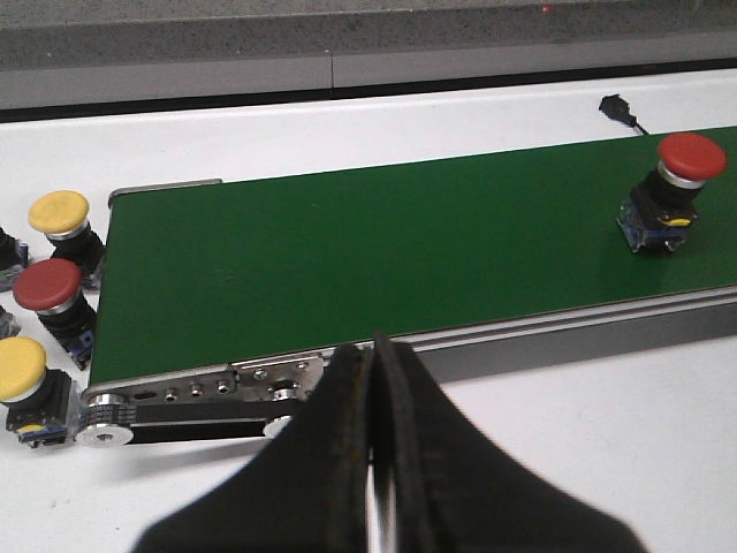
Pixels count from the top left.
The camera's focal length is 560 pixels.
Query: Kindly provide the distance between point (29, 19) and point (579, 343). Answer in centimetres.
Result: It comes to 52.7 centimetres.
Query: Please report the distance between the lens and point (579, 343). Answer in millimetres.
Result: Around 404 millimetres.
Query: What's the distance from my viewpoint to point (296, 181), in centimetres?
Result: It's roughly 41.7 centimetres from the lens.
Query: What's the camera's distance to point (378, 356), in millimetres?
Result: 107 millimetres.
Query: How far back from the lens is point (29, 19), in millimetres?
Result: 493 millimetres from the camera.
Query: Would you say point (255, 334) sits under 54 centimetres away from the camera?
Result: Yes.
